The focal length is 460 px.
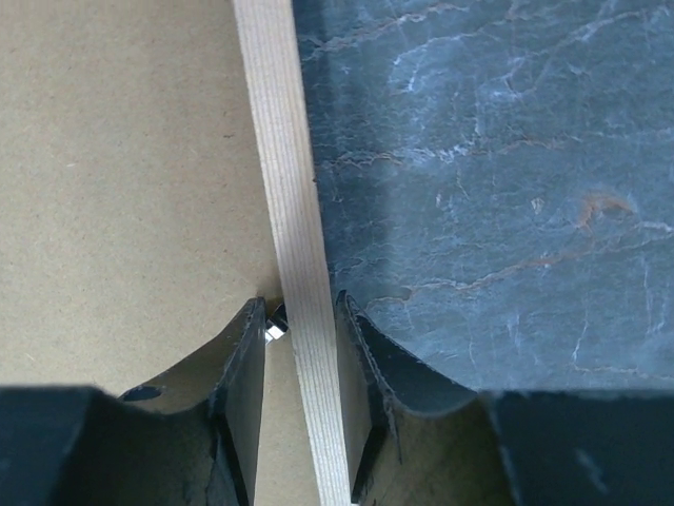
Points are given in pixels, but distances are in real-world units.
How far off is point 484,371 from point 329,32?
0.131 metres

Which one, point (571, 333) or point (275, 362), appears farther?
point (571, 333)

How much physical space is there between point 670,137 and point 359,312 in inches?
4.44

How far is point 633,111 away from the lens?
0.483 feet

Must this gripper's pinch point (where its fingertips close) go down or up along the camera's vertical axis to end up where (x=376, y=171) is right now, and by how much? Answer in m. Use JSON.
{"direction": "up", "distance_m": 0.044}

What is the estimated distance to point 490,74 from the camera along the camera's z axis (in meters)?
0.141

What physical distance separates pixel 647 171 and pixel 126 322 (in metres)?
0.179

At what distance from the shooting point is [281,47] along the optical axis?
127mm

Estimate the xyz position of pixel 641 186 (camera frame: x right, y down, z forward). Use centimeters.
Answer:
(10.0, -2.2, 15.5)

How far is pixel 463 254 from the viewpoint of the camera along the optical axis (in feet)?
0.523

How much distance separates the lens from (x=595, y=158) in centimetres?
15.1

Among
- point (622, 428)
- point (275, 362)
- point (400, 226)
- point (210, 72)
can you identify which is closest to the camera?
point (622, 428)

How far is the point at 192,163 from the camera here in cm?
13.8

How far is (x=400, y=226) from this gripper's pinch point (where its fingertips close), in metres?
0.043

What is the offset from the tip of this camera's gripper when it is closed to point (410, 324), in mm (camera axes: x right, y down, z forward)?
(38, 8, 18)

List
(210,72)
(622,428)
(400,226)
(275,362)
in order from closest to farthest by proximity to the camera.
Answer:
(622,428)
(275,362)
(210,72)
(400,226)

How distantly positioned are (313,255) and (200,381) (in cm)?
7.3

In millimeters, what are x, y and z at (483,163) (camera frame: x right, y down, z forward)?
(47, -29, 150)

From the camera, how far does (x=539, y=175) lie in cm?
15.2

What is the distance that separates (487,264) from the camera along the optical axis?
0.161 metres

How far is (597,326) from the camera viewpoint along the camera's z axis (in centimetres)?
17.1

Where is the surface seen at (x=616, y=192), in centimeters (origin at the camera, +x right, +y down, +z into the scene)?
(9.2, -2.0, 15.5)

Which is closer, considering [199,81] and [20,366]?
[199,81]

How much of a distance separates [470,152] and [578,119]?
0.034 m

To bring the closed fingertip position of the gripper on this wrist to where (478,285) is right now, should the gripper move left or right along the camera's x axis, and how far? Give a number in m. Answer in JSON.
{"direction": "right", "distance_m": 0.061}

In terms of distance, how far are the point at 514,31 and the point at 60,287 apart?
0.167m

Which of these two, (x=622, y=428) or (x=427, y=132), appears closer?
(x=622, y=428)
